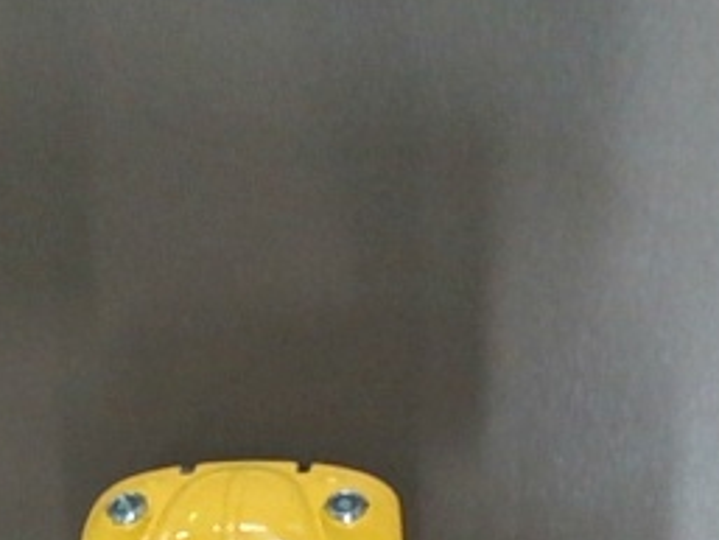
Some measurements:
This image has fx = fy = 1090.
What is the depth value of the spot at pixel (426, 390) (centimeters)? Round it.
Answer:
From where the picture was taken, the spot at pixel (426, 390) is about 16 cm away.
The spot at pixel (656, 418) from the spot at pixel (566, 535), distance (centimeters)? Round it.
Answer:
The straight-line distance between the spot at pixel (656, 418) and the spot at pixel (566, 535) is 2 cm.
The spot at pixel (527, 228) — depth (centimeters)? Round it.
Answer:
The camera is separated from the spot at pixel (527, 228) by 16 cm.
